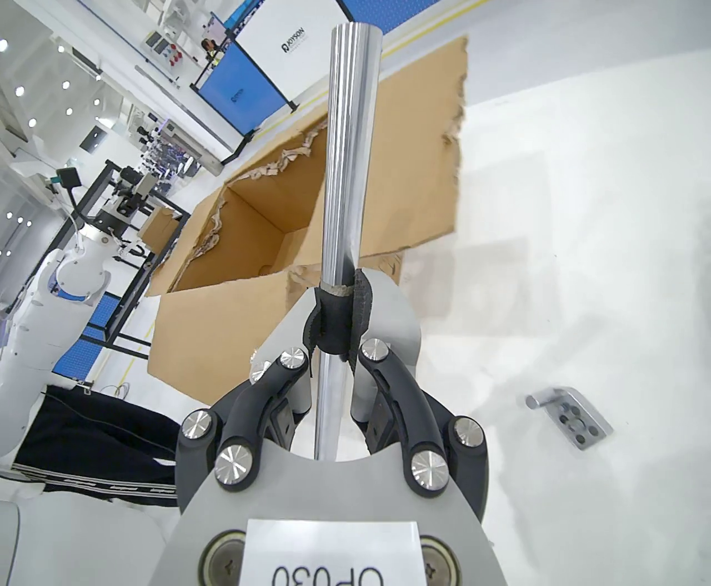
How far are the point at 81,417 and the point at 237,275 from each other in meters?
0.769

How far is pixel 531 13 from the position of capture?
1402 mm

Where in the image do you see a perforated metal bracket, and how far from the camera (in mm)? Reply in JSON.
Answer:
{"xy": [571, 418], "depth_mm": 170}

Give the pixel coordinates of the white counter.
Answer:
(582, 249)

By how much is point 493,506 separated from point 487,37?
7.768 ft

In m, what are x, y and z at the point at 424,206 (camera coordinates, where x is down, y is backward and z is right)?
(-0.048, -0.165, 0.052)

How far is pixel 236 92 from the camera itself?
3.634m

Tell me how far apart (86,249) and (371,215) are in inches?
22.32

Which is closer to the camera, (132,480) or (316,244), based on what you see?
(316,244)

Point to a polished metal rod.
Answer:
(346,167)

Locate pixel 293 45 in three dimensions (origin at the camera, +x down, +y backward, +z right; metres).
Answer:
(-2.656, -2.862, -0.515)

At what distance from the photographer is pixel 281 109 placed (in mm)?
3694

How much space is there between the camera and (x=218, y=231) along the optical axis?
0.477m

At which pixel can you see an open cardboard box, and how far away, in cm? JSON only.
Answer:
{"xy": [221, 326], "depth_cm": 27.7}

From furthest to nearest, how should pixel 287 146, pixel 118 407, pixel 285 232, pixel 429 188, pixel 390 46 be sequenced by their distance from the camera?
pixel 390 46 > pixel 118 407 > pixel 285 232 > pixel 287 146 > pixel 429 188

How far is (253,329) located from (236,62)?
429.9 centimetres

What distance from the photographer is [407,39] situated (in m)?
2.331

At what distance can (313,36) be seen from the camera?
2707 mm

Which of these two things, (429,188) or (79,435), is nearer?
(429,188)

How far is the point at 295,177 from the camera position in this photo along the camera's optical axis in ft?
1.413

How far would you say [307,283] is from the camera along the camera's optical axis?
225 millimetres
